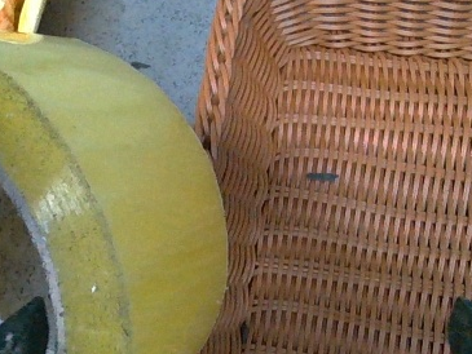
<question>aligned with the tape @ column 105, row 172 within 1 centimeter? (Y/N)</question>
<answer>N</answer>
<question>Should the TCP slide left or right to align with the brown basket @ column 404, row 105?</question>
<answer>right</answer>
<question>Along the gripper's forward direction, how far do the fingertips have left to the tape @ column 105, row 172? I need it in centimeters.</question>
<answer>0.7 centimeters</answer>
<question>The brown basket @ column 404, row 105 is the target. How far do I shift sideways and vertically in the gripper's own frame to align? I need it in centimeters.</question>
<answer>10.8 centimeters right; 3.1 centimeters down</answer>
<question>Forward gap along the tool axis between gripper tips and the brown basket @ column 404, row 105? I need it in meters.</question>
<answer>0.199 meters</answer>
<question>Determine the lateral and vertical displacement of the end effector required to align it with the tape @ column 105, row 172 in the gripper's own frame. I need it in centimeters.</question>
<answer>2.4 centimeters left; 2.6 centimeters up</answer>
